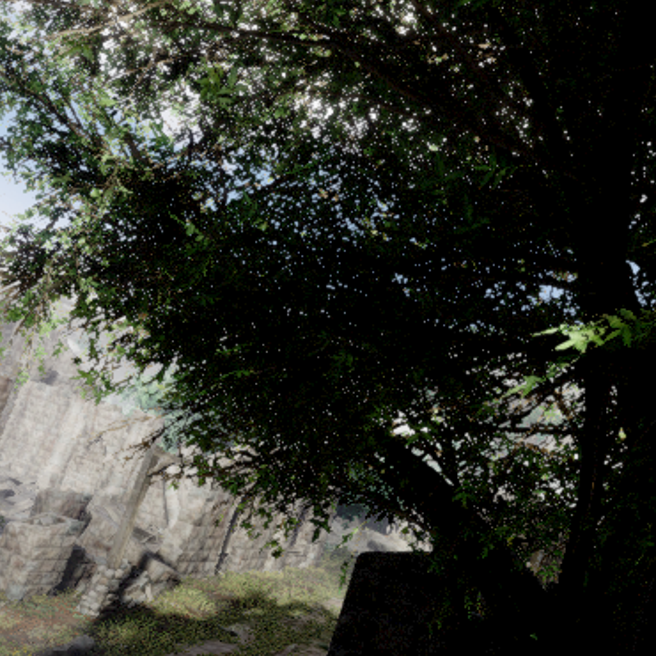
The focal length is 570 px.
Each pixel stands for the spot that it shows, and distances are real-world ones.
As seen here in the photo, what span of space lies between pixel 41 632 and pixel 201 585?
28.7 ft

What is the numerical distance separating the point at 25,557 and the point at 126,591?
3.55 metres

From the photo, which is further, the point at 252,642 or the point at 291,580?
the point at 291,580

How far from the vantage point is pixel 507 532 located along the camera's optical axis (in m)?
2.94

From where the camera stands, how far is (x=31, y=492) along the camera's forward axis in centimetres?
2924

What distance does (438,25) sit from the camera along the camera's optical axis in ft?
5.56

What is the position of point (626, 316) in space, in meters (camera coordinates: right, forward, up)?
(0.58, 1.06, 0.02)

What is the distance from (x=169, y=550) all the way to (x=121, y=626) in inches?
277

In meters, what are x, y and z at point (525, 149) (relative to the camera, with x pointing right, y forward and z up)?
(0.64, 1.83, 0.56)

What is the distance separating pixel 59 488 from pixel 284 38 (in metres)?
37.1

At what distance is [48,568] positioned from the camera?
612 inches

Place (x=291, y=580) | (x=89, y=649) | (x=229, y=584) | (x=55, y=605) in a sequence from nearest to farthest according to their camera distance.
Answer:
(x=89, y=649), (x=55, y=605), (x=229, y=584), (x=291, y=580)

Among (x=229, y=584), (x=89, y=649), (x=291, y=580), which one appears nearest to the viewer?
(x=89, y=649)

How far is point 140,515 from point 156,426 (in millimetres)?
5104

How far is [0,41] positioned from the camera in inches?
157

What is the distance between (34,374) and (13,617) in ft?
87.3

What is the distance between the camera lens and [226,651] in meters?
14.8

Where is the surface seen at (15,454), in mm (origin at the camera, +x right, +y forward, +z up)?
(-19219, 35838, -8040)

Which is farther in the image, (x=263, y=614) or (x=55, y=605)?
(x=263, y=614)

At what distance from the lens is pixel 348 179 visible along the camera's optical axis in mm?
3596

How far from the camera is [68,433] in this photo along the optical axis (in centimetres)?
3434

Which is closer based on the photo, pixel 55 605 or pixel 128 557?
pixel 55 605

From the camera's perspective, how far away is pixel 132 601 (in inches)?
667
